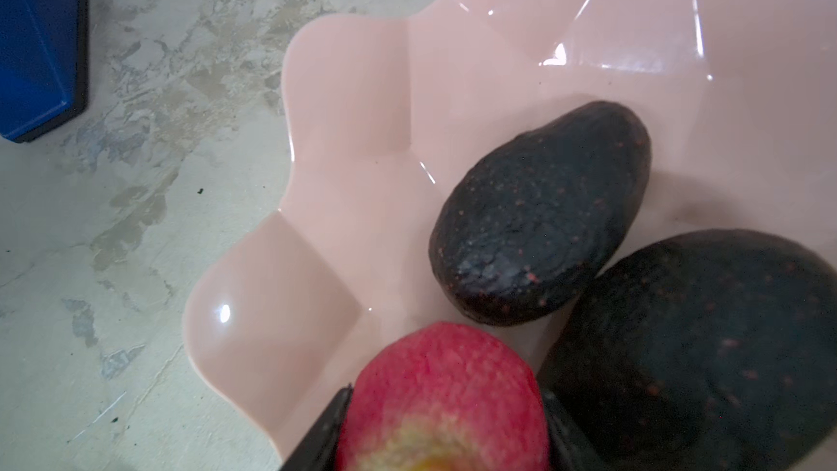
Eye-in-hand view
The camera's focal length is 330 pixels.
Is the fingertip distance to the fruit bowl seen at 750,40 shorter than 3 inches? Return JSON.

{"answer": false}

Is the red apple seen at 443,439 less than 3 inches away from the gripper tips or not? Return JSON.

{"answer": true}

